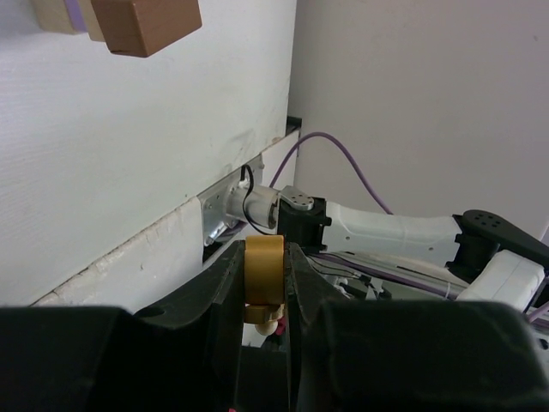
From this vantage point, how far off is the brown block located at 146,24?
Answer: Around 17.7 cm.
